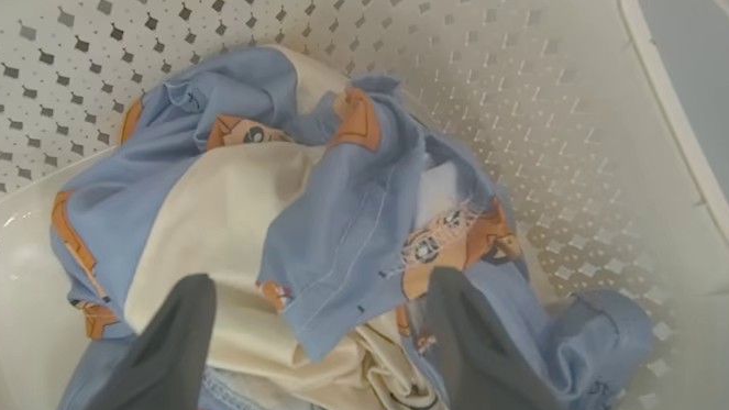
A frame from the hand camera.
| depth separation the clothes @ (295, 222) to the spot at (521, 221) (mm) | 93 |
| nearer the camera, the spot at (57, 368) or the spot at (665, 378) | spot at (665, 378) |
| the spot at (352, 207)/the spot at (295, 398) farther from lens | spot at (295, 398) |
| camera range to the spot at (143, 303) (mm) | 161 |
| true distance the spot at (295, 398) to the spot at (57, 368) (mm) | 105 |
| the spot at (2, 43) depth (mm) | 151 |
